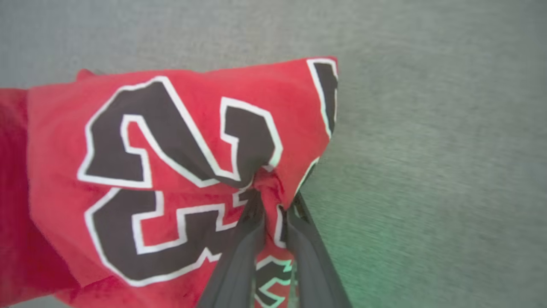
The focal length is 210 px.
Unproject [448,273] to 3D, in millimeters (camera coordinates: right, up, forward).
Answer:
(92, -55, 107)

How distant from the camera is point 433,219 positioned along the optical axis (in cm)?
11.0

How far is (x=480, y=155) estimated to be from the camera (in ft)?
0.357

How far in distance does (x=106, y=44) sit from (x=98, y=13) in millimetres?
37

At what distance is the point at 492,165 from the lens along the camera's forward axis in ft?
0.353

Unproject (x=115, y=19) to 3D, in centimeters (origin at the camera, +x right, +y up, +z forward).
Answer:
(-12.9, 12.3, 16.6)

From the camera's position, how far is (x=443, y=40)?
11.9 cm

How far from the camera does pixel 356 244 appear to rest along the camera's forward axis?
0.379 ft

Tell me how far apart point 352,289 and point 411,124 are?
0.097 meters

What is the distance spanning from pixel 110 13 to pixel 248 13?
0.124 meters

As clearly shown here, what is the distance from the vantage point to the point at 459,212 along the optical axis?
10.8 centimetres

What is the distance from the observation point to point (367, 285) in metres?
0.114

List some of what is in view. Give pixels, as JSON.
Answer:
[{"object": "garment", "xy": [141, 170]}]

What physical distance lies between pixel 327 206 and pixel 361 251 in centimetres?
3.1

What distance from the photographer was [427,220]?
11.0 centimetres
